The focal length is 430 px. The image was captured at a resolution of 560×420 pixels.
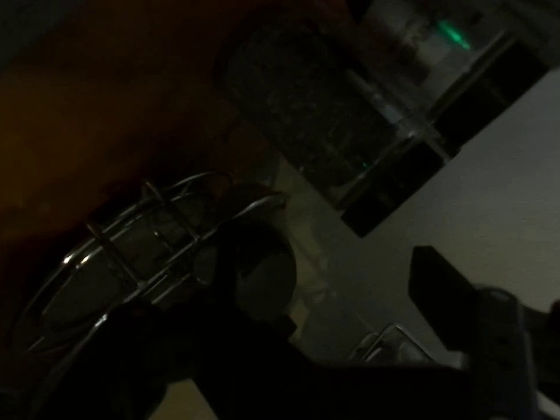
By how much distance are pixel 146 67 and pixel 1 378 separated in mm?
126

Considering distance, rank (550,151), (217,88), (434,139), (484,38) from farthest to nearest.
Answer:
(550,151), (217,88), (434,139), (484,38)

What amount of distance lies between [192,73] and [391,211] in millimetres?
93

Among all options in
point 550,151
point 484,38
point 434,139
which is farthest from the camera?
point 550,151

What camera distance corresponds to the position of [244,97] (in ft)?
0.567

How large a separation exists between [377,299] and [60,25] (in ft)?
0.898

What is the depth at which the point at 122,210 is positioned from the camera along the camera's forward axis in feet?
0.601

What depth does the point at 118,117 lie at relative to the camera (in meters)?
0.153

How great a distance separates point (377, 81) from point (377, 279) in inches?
7.67

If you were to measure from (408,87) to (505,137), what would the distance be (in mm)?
212

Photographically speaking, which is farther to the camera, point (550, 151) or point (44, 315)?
point (550, 151)

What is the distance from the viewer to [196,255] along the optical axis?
169 millimetres

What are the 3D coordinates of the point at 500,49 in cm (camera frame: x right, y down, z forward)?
(6.0, -4.4, 12.3)

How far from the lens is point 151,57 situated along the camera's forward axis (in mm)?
141

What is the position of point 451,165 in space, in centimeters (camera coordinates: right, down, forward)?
(12.3, -3.2, 32.0)

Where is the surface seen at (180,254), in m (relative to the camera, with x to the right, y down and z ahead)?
(-0.039, 0.017, 0.165)

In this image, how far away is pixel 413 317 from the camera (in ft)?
1.055

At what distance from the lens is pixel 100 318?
0.268 metres

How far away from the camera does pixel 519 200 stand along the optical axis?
31.9 centimetres

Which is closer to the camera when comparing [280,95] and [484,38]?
[484,38]

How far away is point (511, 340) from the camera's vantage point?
98 millimetres

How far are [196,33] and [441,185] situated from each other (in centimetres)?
22.9

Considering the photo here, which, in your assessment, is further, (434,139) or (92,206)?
(92,206)
